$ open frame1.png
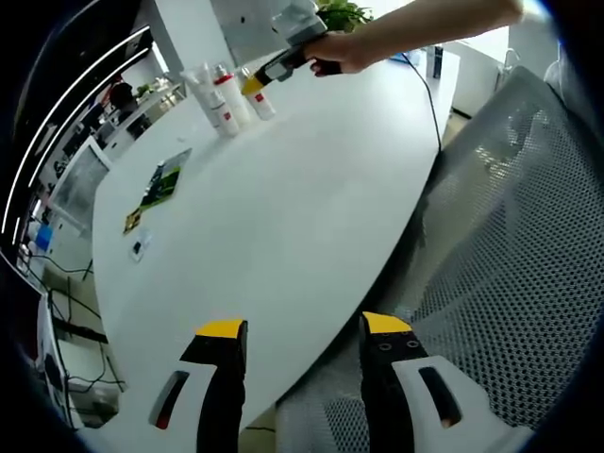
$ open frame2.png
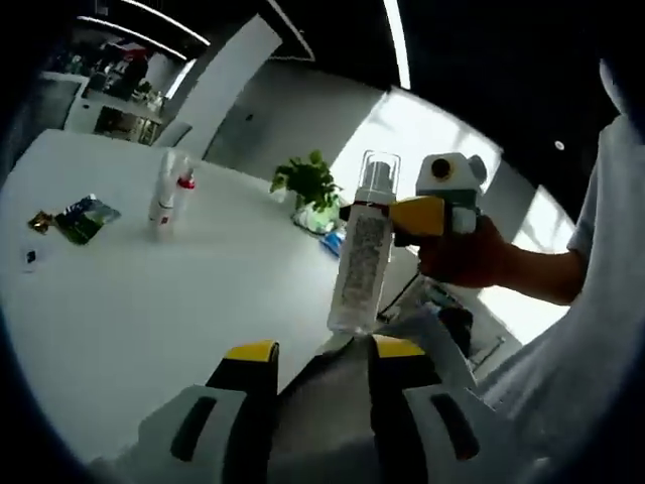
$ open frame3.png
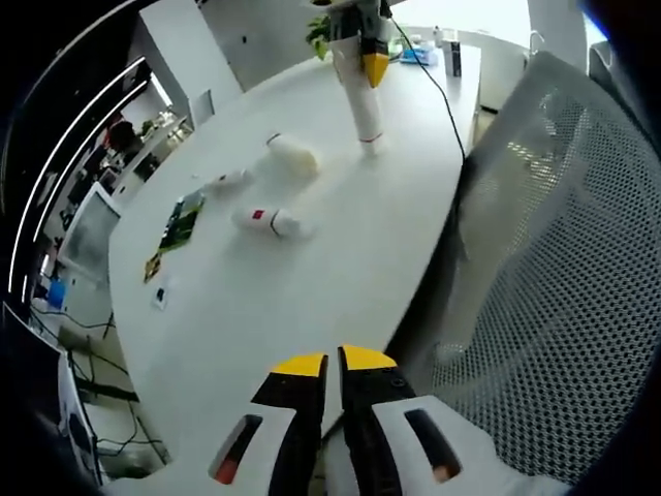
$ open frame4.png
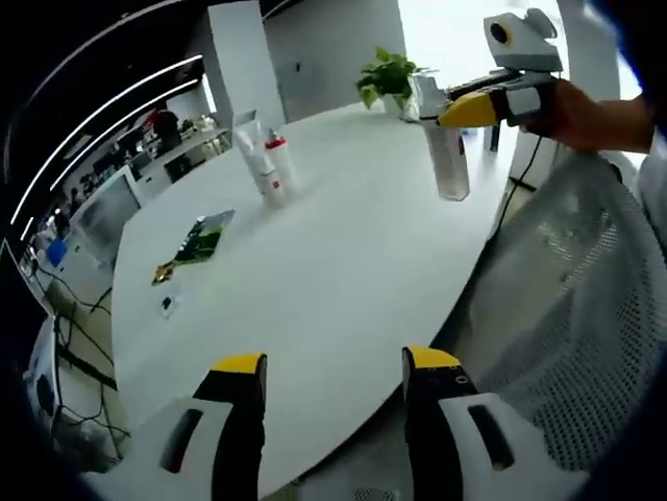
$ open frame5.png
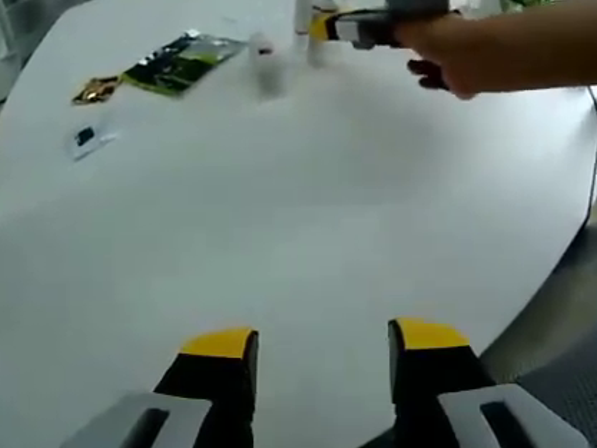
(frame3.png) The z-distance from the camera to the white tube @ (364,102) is 9.4 inches.
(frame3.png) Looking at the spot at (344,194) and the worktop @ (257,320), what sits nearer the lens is the worktop @ (257,320).
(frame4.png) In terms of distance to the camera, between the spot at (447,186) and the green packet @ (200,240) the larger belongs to the green packet @ (200,240).
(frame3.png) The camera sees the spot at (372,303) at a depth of 8.1 inches.
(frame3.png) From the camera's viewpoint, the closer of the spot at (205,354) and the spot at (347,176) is the spot at (205,354).
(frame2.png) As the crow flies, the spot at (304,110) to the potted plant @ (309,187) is 86.3 inches.
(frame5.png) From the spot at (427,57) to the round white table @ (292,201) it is 6.6 inches.
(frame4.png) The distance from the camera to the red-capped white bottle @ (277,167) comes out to 16.6 inches.
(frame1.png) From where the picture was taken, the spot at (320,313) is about 7.2 inches away.
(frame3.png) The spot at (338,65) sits 7.9 inches from the camera.
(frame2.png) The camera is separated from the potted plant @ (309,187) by 43.2 inches.
